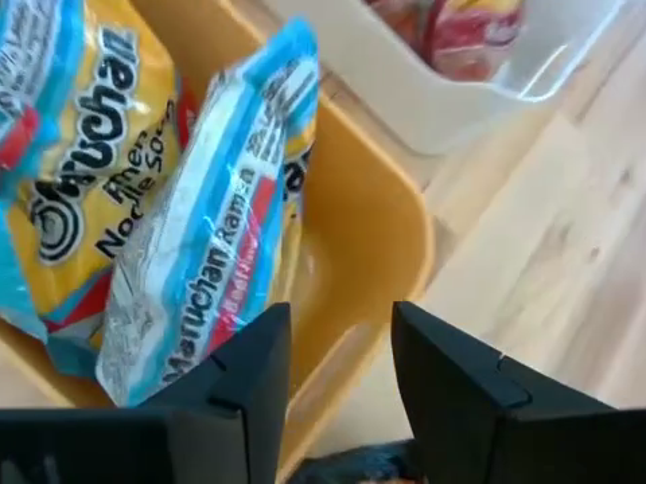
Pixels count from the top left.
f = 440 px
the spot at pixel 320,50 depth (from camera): 0.26 m
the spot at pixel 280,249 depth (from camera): 0.15 m
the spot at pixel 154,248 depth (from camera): 0.12 m
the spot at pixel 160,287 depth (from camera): 0.12 m
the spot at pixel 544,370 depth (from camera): 0.28 m
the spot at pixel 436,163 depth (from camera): 0.29 m
